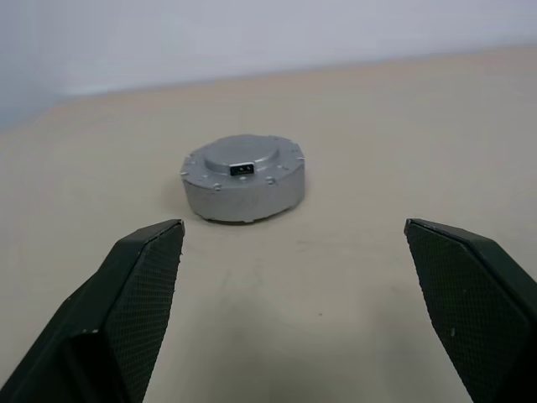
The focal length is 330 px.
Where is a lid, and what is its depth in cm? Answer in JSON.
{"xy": [243, 161], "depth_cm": 21.1}
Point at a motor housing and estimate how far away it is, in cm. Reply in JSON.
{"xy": [243, 196], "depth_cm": 20.6}
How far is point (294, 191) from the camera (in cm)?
21.7
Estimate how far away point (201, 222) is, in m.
0.224
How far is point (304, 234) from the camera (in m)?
0.200
